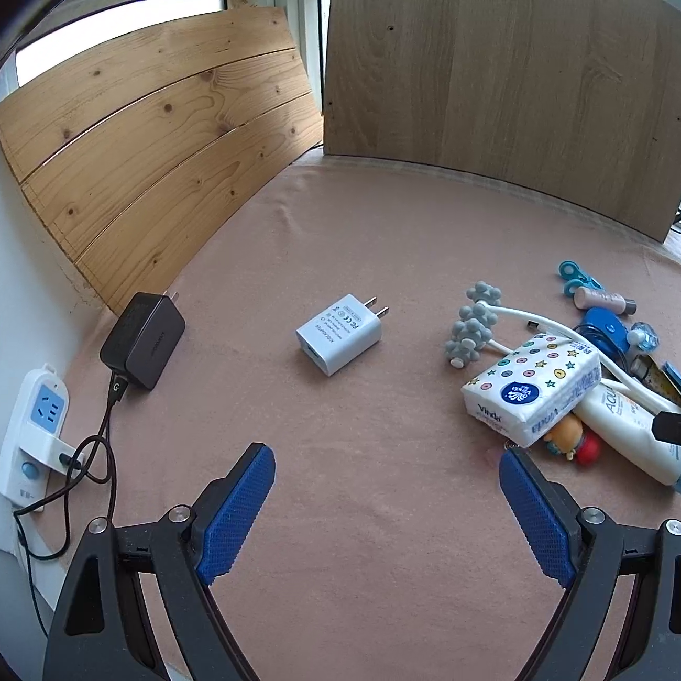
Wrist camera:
how wide the white charger at pixel x=346, y=329 is? Answer in a sentence. The estimated width of the white charger at pixel x=346, y=329 is 1.9 in.
So how far away from us is the white charger at pixel x=346, y=329 in this picture? Answer in a sentence. The distance from the camera to the white charger at pixel x=346, y=329 is 8.0 in.
Depth to the white AQUA sunscreen tube, please. Answer in a sentence. From the lens, the white AQUA sunscreen tube is about 6.4 in away.
